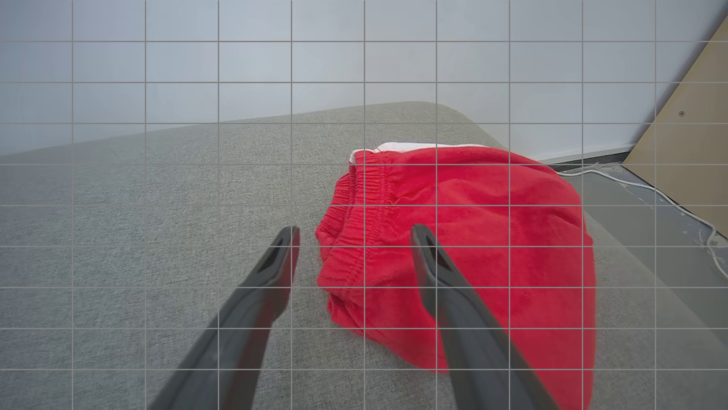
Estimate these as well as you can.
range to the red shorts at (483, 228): 148 millimeters
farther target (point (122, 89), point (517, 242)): point (122, 89)
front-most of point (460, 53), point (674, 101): point (460, 53)
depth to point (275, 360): 150 millimeters
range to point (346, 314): 147 millimeters
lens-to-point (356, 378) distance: 148 millimeters
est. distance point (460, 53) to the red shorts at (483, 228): 523 millimeters
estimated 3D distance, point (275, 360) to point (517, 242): 146 millimeters
